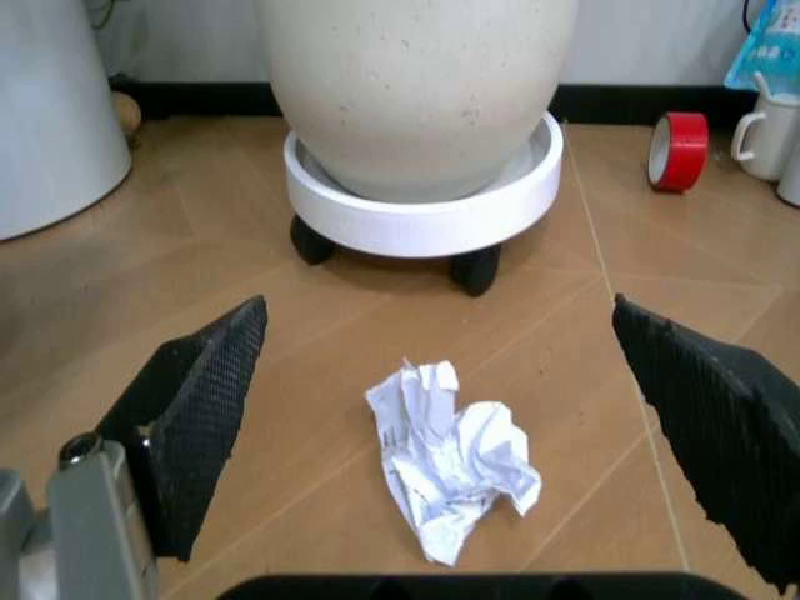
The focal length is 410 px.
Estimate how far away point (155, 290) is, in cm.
55.5
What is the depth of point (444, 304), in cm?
50.6
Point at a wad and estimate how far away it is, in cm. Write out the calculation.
Location: (450, 466)
Edge pixels: (389, 492), (509, 409)
Apparent size = √((509 − 389)² + (492 − 409)²) = 146 px
Real size ≈ 11.9 cm
Distance from the camera = focal length × real size ÷ apparent size = 410 × 11.9 ÷ 146 = 33.4 cm
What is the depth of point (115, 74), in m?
1.014
